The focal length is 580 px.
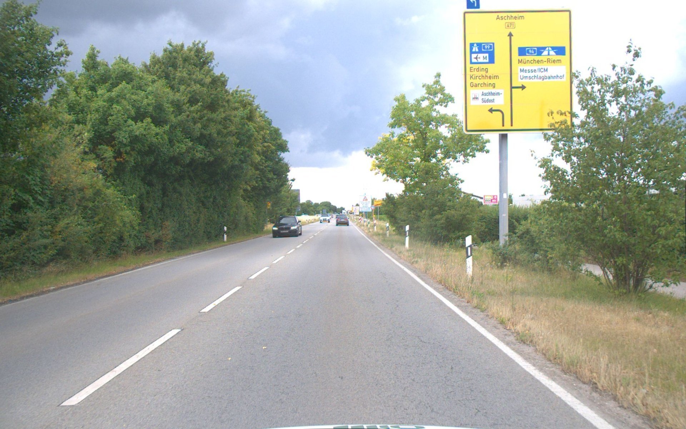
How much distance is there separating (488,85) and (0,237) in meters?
13.7

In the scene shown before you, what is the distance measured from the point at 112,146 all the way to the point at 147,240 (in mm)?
3875

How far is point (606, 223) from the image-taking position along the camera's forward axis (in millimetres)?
9111

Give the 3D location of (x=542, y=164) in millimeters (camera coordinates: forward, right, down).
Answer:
(10411, 3505, -796)

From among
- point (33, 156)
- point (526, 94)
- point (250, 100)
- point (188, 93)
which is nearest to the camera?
point (33, 156)

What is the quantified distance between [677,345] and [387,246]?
2056 cm

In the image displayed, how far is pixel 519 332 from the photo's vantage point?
741 cm

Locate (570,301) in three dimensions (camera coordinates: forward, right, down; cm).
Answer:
(904, 348, 135)

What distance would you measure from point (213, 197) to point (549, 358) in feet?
95.0

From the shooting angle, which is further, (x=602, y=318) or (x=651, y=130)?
(x=651, y=130)

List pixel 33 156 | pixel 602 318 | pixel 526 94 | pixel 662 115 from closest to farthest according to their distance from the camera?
pixel 602 318 < pixel 662 115 < pixel 33 156 < pixel 526 94

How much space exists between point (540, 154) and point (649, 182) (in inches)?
89.3

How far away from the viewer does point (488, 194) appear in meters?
38.6

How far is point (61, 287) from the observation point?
45.1 feet

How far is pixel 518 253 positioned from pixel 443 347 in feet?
32.5

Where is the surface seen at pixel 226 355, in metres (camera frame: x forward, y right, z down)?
(6.34, -1.34, 1.51)

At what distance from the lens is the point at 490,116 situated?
57.6 feet

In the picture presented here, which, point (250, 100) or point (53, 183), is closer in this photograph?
point (53, 183)

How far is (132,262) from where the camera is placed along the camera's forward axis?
19426 mm

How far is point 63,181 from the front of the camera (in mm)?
15694

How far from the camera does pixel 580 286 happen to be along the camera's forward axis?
11.0 metres

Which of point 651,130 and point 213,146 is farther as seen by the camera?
point 213,146

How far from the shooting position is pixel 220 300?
34.0ft
